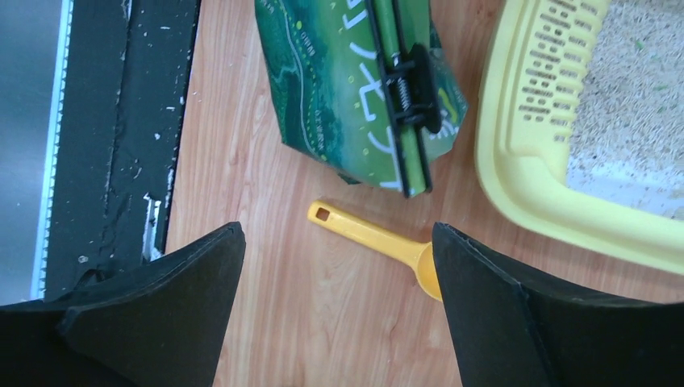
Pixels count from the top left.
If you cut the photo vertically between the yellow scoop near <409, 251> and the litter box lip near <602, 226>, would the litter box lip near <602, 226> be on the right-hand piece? yes
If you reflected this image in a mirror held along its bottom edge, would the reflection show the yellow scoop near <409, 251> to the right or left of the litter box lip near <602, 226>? left
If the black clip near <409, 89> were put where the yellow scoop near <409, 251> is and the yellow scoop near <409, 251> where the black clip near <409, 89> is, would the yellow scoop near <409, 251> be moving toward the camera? yes
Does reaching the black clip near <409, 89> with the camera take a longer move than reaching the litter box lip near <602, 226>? no
